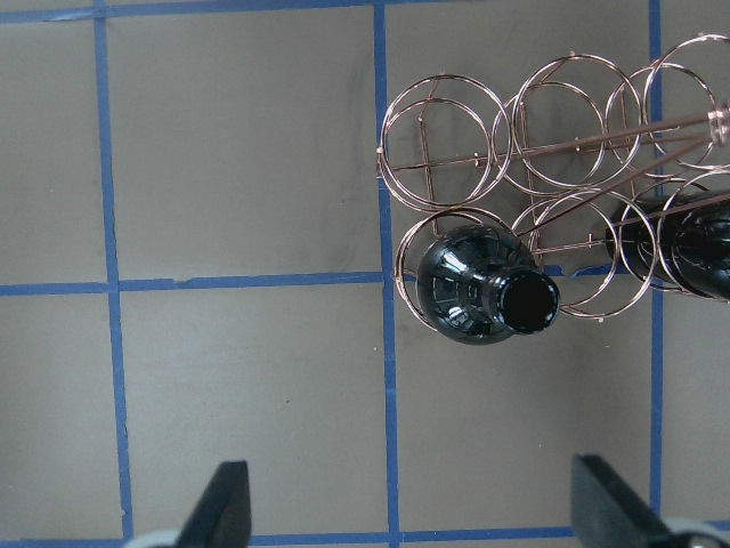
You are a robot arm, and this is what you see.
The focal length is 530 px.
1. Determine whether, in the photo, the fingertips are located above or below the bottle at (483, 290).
below
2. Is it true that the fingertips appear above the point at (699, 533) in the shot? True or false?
true
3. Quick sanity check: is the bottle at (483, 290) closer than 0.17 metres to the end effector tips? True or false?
true
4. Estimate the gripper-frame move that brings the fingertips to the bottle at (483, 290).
right by 0.041 metres, then up by 0.043 metres, then forward by 0.087 metres
